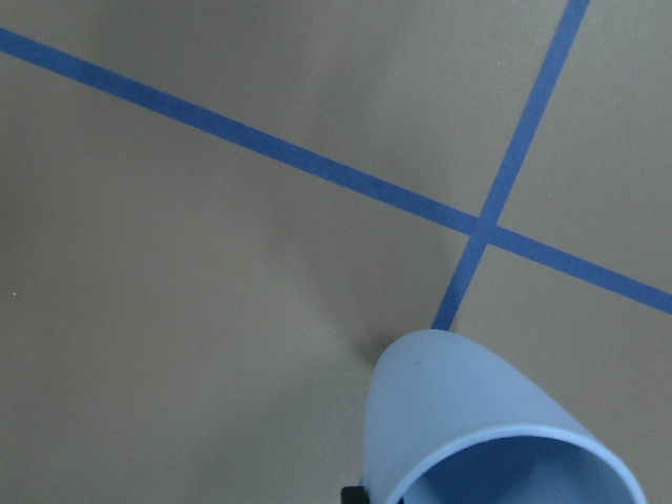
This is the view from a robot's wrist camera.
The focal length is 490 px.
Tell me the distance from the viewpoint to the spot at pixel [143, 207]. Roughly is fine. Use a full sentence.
Relative to the camera, the spot at pixel [143, 207] sits at a depth of 0.23 metres.

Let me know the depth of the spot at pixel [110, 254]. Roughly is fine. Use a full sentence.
The spot at pixel [110, 254] has a depth from the camera of 0.24 metres.

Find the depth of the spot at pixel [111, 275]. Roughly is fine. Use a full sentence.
Along the camera's viewing axis, the spot at pixel [111, 275] is 0.24 metres out.

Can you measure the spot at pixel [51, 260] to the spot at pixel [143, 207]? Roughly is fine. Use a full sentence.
The real-world distance between the spot at pixel [51, 260] and the spot at pixel [143, 207] is approximately 0.05 metres.

